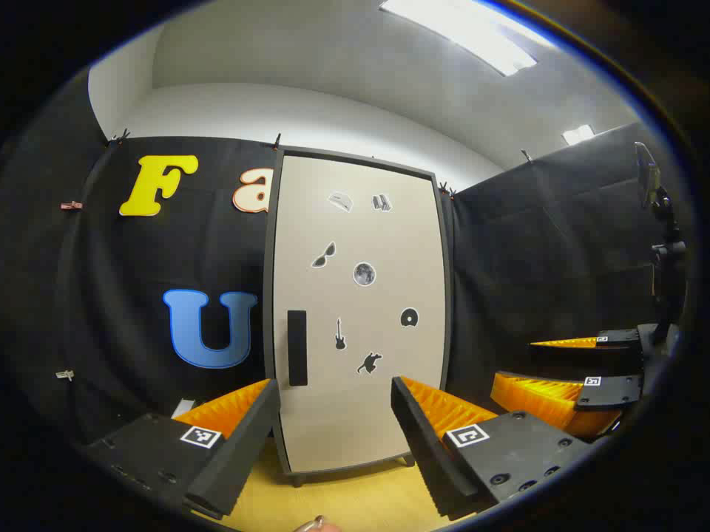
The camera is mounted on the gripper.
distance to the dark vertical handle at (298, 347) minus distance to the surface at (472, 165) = -139.2 cm
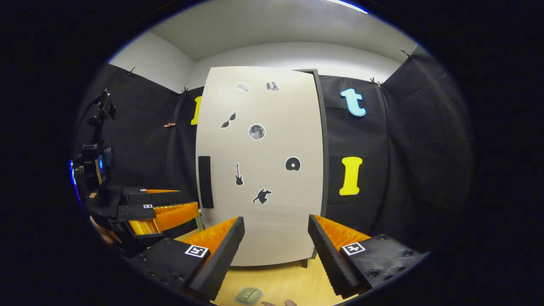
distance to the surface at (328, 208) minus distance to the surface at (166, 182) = -20.0 cm
